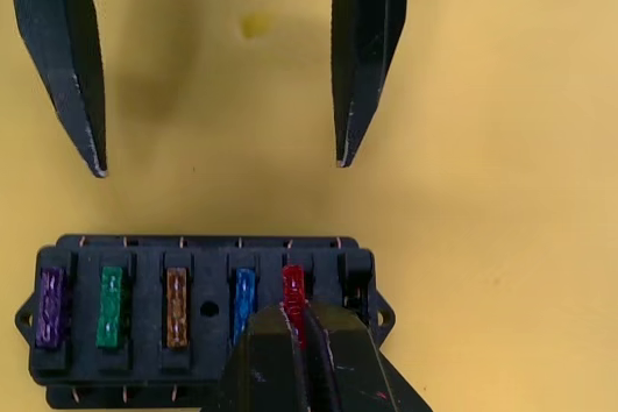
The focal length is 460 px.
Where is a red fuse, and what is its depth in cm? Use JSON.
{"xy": [295, 291], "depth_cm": 10.6}
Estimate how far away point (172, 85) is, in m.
0.16
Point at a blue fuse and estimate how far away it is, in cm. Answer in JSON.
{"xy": [246, 291], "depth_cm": 11.4}
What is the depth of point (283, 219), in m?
0.15
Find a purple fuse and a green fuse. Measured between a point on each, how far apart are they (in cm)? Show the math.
Purple fuse: at (49, 332), depth ≈ 10.8 cm
Green fuse: at (108, 325), depth ≈ 10.8 cm
Difference in the image plane ≈ 1.4 cm
Depth difference = 10.8 - 10.8 = 0.0 cm
Total distance = √(difference in the image plane² + depth difference²) = √(1.4² + 0.0²) = 1.4 cm
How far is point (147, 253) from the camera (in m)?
0.12
